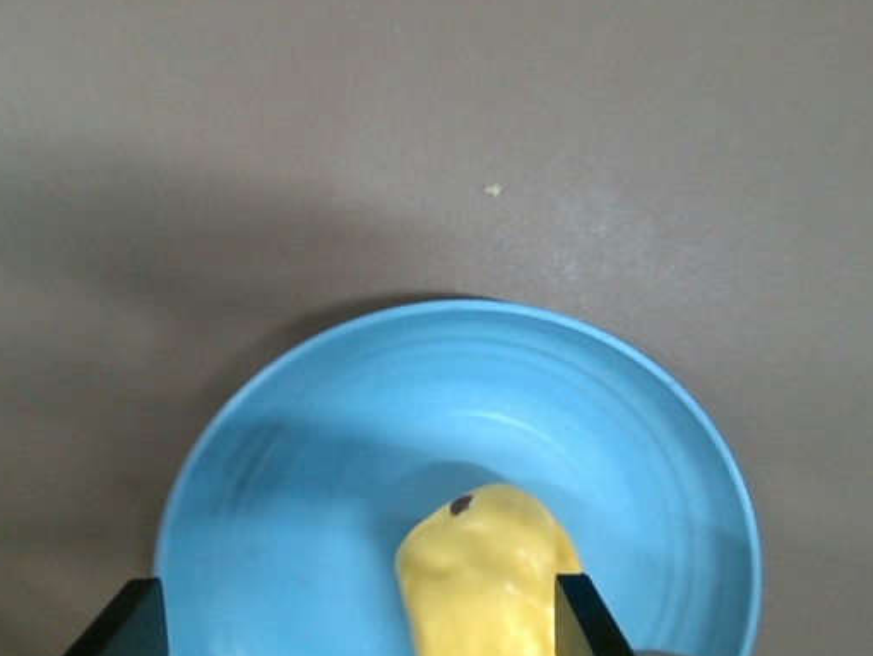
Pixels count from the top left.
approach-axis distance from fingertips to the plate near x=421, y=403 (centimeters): 6.4
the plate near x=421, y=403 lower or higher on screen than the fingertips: higher
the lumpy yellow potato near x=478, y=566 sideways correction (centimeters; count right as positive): 3.2
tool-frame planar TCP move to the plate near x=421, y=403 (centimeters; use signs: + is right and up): 1.7, 3.5
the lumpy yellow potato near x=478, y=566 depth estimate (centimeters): 18.7
